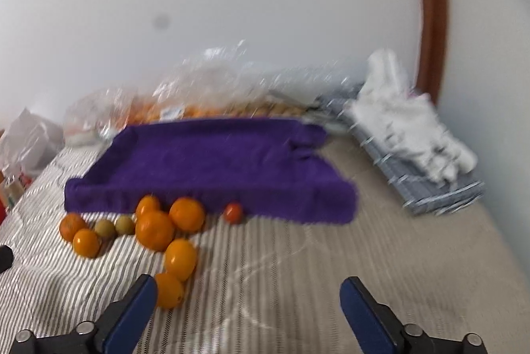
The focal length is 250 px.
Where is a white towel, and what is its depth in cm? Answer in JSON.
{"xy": [401, 120], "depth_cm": 30.7}
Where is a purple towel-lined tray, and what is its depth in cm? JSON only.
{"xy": [264, 165], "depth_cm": 35.4}
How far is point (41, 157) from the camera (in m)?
0.50
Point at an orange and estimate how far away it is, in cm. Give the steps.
Pixel: (154, 229)
Opposite edges: (148, 248), (161, 211)
Apparent size = √((161 - 148)² + (248 - 211)²) = 39 px
True size ≈ 4.0 cm
Distance from the camera = focal length × true size / apparent size = 250 × 4.0 / 39 = 25.6 cm
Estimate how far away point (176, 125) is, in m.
0.43
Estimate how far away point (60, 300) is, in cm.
19.7
